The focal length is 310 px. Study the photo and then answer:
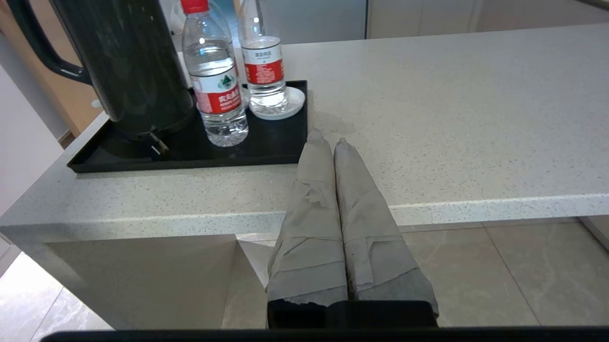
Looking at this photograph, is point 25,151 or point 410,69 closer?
point 410,69

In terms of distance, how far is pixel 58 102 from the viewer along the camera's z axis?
1.633 meters

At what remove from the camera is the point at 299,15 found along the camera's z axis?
68.36 inches

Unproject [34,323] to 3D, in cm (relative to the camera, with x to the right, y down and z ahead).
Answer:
(-87.8, 48.9, 98.4)

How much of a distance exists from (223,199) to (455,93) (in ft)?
1.367

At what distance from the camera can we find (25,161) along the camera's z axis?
135.6 centimetres

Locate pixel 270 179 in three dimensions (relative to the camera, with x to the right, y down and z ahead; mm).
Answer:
(-43, 9, 374)

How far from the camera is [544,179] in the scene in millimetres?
370

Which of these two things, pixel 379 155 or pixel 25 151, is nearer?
pixel 379 155

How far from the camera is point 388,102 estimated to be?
0.504 metres

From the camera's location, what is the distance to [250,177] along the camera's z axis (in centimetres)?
37.8

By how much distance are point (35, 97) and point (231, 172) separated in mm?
1852

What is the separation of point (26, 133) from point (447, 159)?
1.744 metres

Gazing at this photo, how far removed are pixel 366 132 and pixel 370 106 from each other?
0.247 feet

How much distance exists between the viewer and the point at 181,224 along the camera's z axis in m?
0.346

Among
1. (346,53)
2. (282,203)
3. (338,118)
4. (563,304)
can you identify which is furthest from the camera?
(563,304)

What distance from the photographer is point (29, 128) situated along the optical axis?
138.3 centimetres

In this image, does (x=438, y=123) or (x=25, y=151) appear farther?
(x=25, y=151)

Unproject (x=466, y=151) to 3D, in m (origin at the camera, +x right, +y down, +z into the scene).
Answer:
(0.216, -0.028, 0.413)

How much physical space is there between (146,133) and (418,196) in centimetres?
40.7

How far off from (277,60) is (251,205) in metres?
0.240

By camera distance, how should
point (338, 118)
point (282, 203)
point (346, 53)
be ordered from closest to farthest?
point (282, 203) < point (338, 118) < point (346, 53)

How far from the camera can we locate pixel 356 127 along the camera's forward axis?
45.3cm
